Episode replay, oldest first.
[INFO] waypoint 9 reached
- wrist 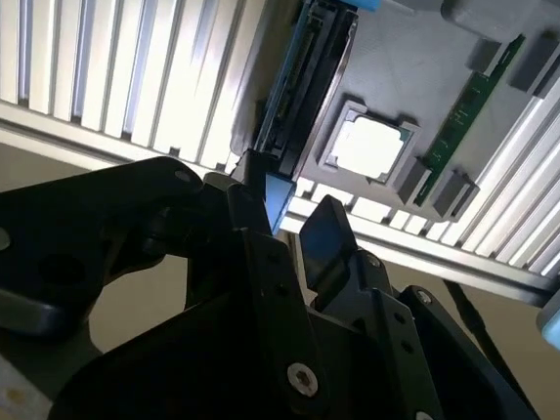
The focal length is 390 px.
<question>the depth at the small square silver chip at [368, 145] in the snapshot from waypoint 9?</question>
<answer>about 30.2 centimeters</answer>
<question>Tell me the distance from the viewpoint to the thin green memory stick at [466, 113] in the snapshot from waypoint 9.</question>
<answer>about 28.6 centimeters</answer>
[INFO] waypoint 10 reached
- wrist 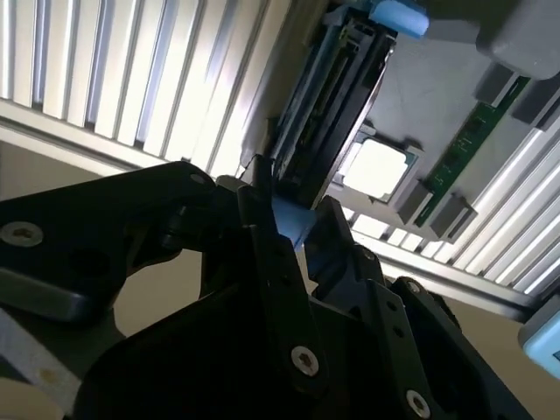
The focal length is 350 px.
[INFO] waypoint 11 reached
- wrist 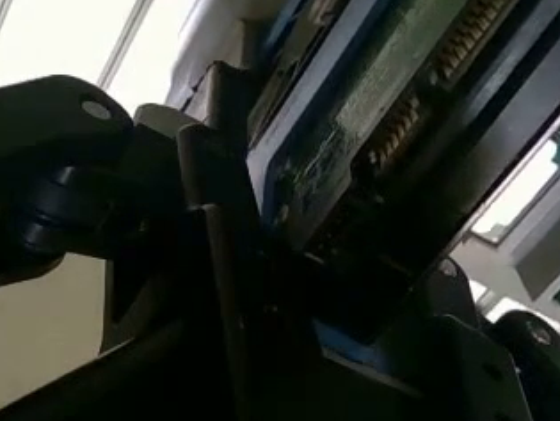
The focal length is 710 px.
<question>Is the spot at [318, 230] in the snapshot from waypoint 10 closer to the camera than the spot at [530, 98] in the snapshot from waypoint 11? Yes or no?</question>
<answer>no</answer>
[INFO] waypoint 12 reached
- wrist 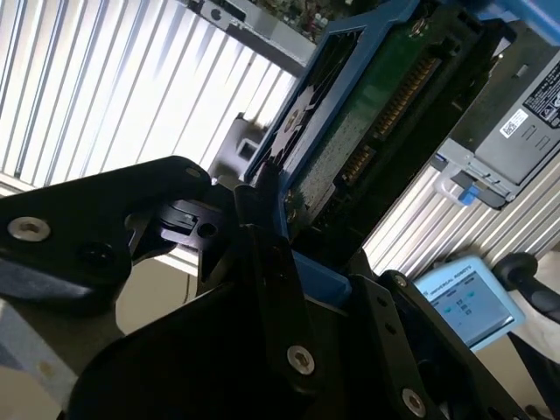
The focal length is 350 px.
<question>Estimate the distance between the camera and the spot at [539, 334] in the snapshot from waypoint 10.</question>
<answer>about 34.8 centimeters</answer>
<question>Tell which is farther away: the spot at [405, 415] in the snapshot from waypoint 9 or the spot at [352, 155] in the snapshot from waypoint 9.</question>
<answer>the spot at [352, 155] in the snapshot from waypoint 9</answer>
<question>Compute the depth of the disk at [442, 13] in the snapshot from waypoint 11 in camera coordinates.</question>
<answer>about 9.4 centimeters</answer>
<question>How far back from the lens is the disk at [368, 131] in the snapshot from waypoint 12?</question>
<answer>about 10.9 centimeters</answer>
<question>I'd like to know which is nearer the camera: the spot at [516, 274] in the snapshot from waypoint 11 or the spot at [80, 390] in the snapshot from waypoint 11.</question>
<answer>the spot at [80, 390] in the snapshot from waypoint 11</answer>
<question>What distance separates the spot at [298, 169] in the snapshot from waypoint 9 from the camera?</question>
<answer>about 16.0 centimeters</answer>
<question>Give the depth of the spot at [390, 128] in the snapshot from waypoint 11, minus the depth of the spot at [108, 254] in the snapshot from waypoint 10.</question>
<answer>2.5 centimeters</answer>
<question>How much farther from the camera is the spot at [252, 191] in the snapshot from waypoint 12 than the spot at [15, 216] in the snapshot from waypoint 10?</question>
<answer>6.0 centimeters</answer>
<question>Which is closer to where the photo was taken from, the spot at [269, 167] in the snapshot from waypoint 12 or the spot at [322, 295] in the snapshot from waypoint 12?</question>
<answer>the spot at [322, 295] in the snapshot from waypoint 12</answer>
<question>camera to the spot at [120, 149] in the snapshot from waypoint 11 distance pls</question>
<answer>about 10.9 centimeters</answer>
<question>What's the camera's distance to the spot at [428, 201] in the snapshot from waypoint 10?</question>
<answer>about 28.6 centimeters</answer>
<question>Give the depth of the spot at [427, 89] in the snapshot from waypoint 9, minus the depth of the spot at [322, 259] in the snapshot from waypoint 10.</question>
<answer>16.0 centimeters</answer>
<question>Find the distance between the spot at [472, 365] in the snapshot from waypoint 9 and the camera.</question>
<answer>about 9.2 centimeters</answer>
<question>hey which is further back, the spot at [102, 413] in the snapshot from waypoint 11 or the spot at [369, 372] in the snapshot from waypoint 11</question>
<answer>the spot at [369, 372] in the snapshot from waypoint 11</answer>
